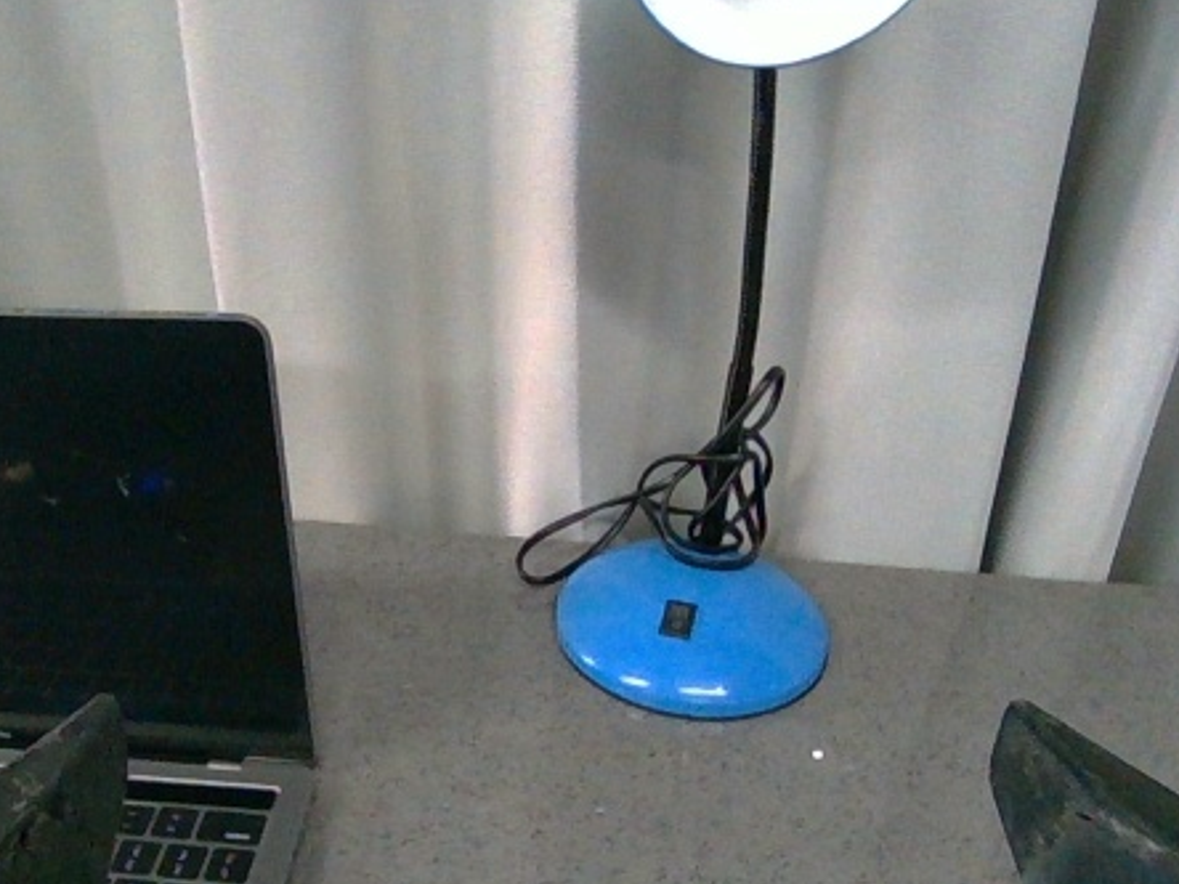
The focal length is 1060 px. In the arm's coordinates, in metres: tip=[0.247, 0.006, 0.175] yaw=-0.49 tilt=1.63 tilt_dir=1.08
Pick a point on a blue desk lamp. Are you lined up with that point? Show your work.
Blue desk lamp: pixel (694, 627)
Spot straight below the gripper: below the picture
Gap right in the picture ≈ 0.101 m
Gap up in the picture ≈ 0.353 m
Picture right, in the arm's axes = (cos(yaw), sin(yaw)) = (cos(-0.49), sin(-0.49)) = (0.882, -0.471)
Picture up, in the arm's axes = (-sin(yaw), cos(yaw)) = (0.471, 0.882)
Move = gap right × picture right + gap up × picture up = 0.101 × (0.882, -0.471) + 0.353 × (0.471, 0.882) = (0.255, 0.264) m
Target = tip + move = (0.247, 0.006) + (0.255, 0.264) = (0.502, 0.270) m
Length of the move = √(0.255² + 0.264²) = 0.367 m
Lined up (within 0.02 m)? 0.367 ≥ 0.02, so no
